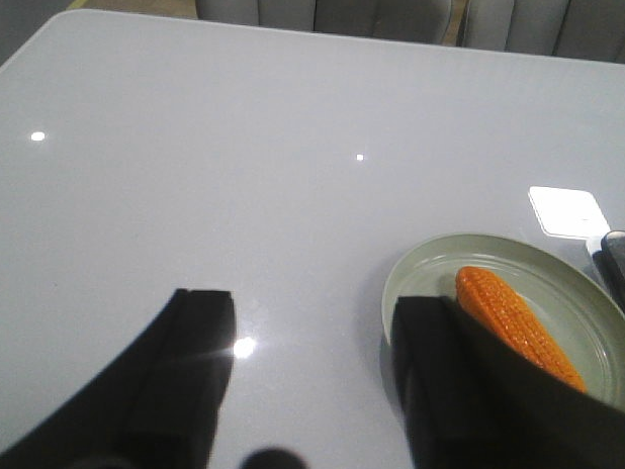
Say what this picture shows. A bumpy orange object lies on a pale green plate on a white table, with dark, blurry gripper fingers in the foreground.
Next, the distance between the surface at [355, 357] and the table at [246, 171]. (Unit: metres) 0.24 m.
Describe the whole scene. A mostly empty white tabletop fills the view, with small bright reflections on its surface. Toward the right, a round, pale green plate holds a long, bumpy orange item, and a small white square and part of a dark object are near the right edge. Two dark, out-of-focus gripper fingers reach in from the bottom.
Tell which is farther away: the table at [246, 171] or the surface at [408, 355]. The table at [246, 171].
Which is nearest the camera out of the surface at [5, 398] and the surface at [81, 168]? The surface at [5, 398].
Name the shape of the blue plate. The plate is pale green, and it's round.
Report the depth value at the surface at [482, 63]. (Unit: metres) 0.76 m.
